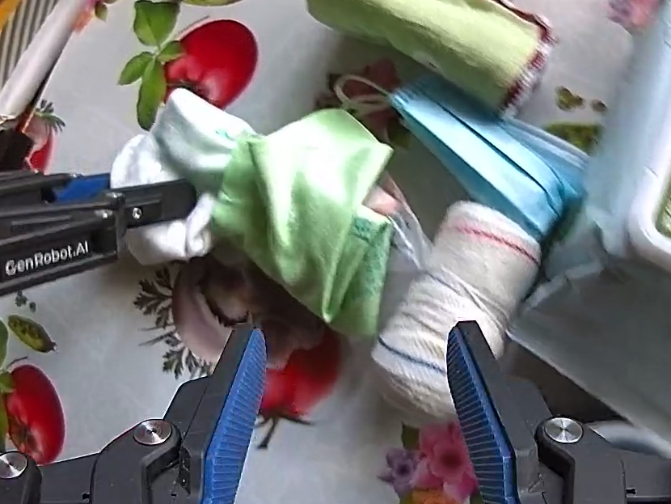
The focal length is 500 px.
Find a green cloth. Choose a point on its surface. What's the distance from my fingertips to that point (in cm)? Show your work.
Where the fingertips would meet: pixel (356, 343), depth ≈ 12.9 cm
Green cloth: pixel (293, 192), depth ≈ 20.7 cm
Ahead = object depth - fingertip depth = 20.7 - 12.9 = 7.8 cm
Right of the fingertips ≈ -2.6 cm
Down from the fingertips ≈ -4.3 cm
Distance = sqrt(ahead^2 + right^2 + down^2) = sqrt(7.8^2 + (-2.6)^2 + (-4.3)^2) = 9.3 cm
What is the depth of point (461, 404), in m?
0.103
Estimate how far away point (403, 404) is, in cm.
17.2
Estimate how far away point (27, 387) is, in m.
0.262
